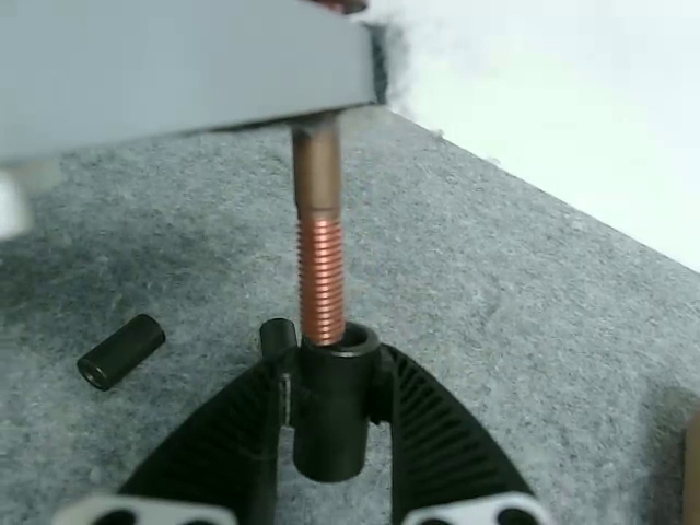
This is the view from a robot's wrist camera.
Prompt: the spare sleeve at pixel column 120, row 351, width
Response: about 1.7 centimetres

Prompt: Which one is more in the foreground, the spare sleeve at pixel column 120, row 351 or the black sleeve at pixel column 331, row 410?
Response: the black sleeve

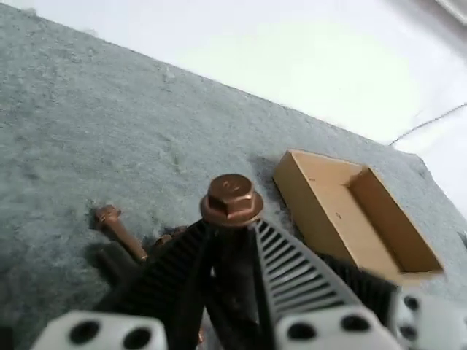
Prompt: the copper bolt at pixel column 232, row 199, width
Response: about 2.0 centimetres

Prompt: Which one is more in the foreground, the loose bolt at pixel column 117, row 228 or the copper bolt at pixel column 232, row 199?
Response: the copper bolt

